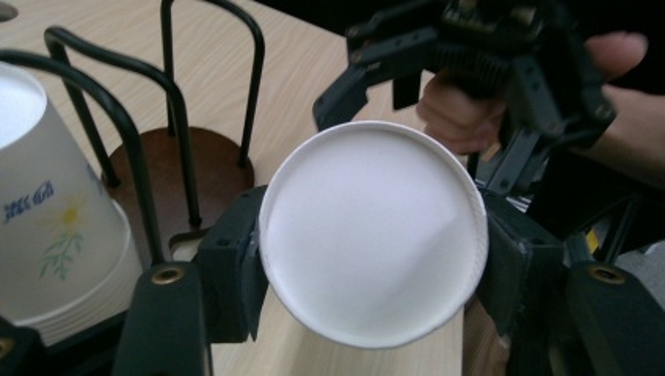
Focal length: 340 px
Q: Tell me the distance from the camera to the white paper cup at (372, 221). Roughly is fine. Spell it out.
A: eight centimetres
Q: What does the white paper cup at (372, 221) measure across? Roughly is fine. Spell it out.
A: five centimetres
